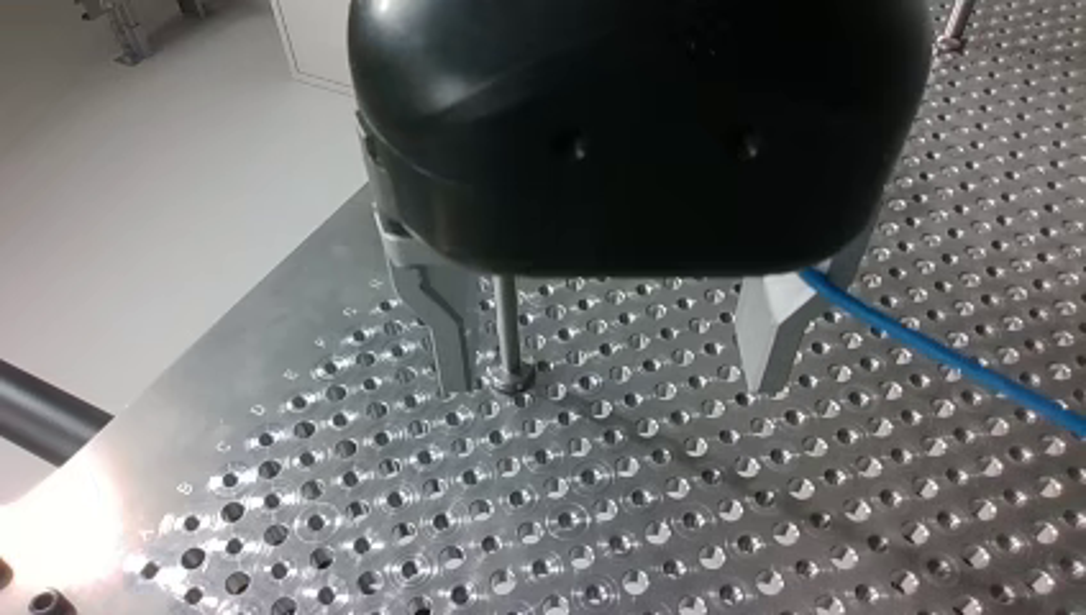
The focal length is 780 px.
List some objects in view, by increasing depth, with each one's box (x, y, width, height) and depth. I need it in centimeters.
metal rod: [492, 274, 31, 103]; 28.3 cm
metal rod: [0, 361, 113, 105]; 34.9 cm

